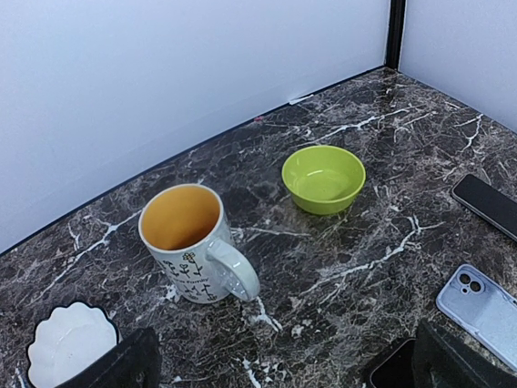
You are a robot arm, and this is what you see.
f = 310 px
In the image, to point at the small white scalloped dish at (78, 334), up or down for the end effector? Down, toward the small white scalloped dish at (78, 334).
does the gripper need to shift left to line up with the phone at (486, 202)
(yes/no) no
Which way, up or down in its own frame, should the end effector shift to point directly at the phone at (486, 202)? You'd move down.
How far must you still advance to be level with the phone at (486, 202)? About 30.1 centimeters, forward only.
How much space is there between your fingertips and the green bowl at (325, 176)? The green bowl at (325, 176) is 38.4 centimeters away.
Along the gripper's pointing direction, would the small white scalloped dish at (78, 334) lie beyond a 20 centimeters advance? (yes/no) no
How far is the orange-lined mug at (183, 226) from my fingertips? Looks like 27.5 centimeters.
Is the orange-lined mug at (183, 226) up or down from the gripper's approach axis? It's down.
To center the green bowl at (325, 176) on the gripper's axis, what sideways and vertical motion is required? Move 6.3 centimeters right and 9.4 centimeters down.
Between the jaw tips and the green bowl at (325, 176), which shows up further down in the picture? In the picture, the jaw tips appear further down.
